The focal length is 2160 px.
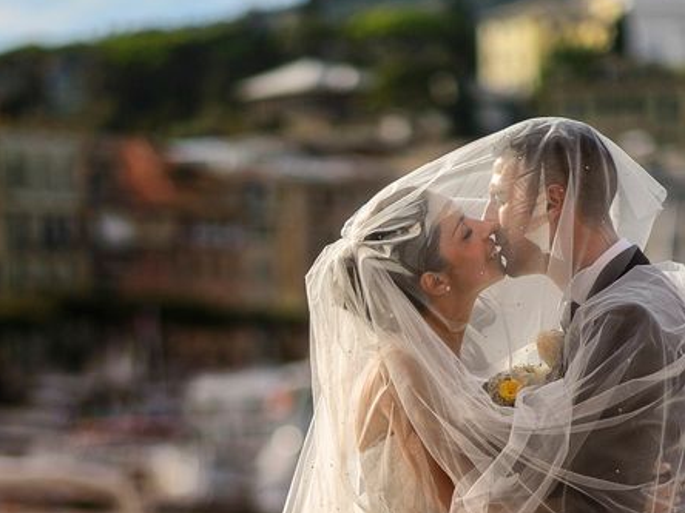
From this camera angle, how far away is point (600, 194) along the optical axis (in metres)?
2.21

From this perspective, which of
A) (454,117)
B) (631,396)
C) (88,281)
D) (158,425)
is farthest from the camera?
(454,117)

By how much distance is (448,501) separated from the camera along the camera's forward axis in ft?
7.35

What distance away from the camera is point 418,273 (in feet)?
7.51

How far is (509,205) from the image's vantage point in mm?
2225

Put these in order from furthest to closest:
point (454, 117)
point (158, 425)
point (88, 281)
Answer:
point (454, 117) > point (88, 281) > point (158, 425)

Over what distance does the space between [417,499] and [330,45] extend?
255 ft

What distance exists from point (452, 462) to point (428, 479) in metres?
0.04

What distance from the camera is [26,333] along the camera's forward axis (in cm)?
5526

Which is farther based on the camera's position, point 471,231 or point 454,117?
point 454,117

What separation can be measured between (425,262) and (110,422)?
40.0 m

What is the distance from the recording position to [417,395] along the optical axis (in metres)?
2.25

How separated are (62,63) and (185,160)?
38.2 ft

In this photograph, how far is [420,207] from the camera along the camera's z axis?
2.32 metres

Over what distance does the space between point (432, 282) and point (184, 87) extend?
74.6 metres

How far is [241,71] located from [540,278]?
74782 mm

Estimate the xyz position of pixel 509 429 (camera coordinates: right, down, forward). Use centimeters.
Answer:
(17, 18, 221)

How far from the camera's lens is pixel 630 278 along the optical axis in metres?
2.17

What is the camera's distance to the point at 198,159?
6201cm

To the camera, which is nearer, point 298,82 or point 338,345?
point 338,345

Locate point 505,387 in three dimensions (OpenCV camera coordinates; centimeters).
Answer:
(17, 14, 225)

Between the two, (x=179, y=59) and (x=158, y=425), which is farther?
(x=179, y=59)

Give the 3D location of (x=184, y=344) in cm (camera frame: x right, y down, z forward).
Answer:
(-414, 230, 5677)
